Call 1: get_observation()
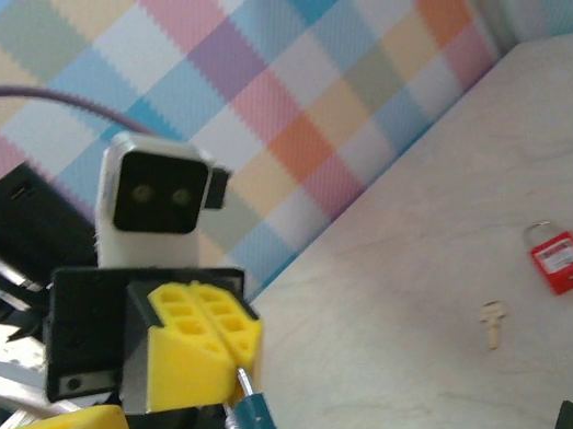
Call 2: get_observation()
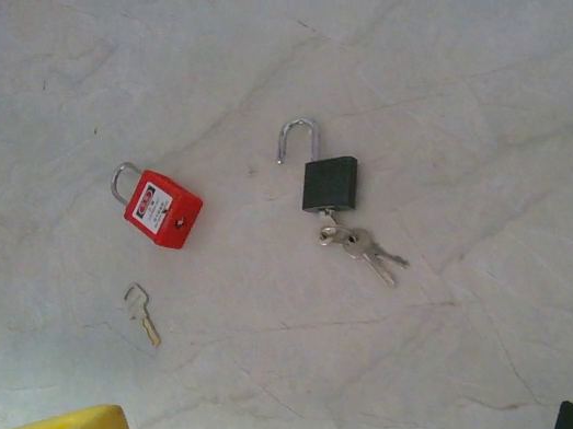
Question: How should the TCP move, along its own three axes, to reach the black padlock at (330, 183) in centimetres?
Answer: 0.5 left; 0.7 up; 16.5 forward

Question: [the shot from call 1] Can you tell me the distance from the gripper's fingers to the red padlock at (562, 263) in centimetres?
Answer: 32.1

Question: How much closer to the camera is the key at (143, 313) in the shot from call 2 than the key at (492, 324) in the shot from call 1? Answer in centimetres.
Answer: 7.1

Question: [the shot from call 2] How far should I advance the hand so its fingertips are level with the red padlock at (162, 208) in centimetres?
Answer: 20.3

